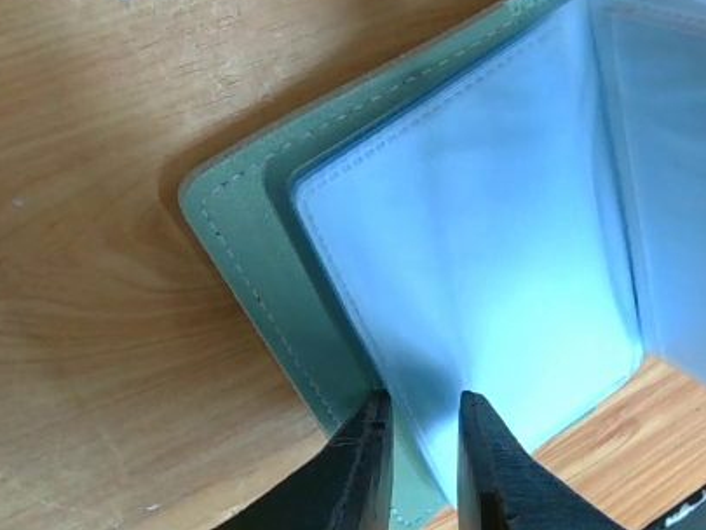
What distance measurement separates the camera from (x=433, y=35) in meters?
0.122

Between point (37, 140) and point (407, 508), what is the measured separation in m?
0.109

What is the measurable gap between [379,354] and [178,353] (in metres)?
0.035

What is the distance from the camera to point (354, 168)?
119mm

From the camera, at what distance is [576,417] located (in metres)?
0.172

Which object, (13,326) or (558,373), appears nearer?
(13,326)

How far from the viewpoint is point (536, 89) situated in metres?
0.128

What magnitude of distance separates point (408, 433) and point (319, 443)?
1.8 cm

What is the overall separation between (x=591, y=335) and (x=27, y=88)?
0.118 metres

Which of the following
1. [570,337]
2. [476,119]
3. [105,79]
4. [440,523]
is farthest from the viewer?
[440,523]

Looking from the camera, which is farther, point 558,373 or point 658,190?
point 558,373

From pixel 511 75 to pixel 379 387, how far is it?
0.061 m

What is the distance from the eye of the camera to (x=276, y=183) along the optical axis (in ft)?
0.388

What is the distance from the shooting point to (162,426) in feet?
0.431

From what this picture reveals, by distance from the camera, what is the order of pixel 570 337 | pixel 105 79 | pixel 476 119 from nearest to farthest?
pixel 105 79, pixel 476 119, pixel 570 337

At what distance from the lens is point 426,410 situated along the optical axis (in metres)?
0.148

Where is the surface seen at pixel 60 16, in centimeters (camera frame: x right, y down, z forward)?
(-3.5, -3.0, 9.8)

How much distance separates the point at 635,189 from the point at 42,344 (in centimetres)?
11.0

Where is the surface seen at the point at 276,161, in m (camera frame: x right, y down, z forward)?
(-0.011, -0.015, 0.116)

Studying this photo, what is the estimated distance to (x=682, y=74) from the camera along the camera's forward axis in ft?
0.395

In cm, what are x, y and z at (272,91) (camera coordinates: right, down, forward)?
(-1.1, -2.5, 11.4)

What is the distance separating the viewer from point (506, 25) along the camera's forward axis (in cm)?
12.4

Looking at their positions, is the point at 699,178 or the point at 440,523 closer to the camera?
the point at 699,178
